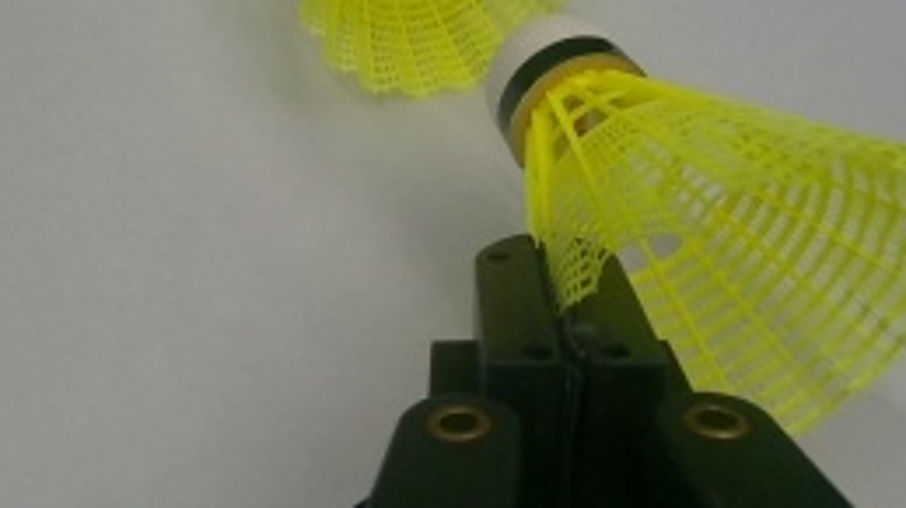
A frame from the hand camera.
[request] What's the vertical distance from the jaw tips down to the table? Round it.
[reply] about 3 centimeters
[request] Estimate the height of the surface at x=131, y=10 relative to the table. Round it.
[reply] about 0 centimeters
